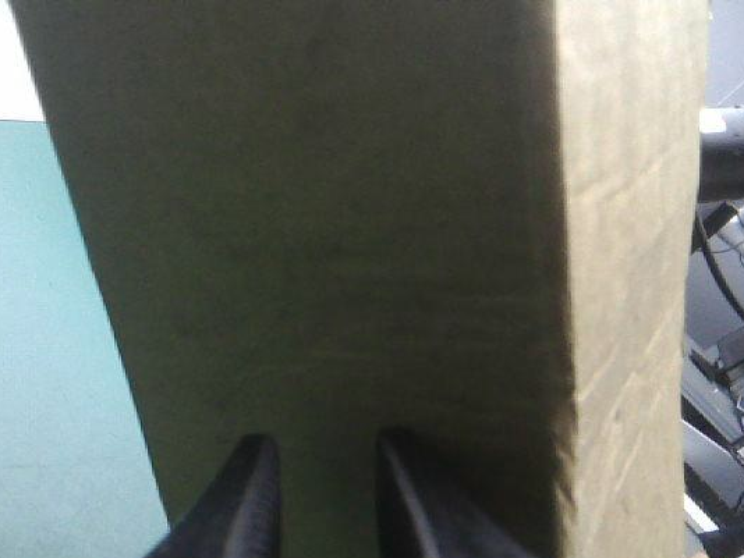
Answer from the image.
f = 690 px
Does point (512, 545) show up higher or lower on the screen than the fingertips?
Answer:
lower
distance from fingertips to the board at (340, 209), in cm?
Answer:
roughly 4.8 cm
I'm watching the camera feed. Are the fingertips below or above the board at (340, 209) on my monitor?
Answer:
below
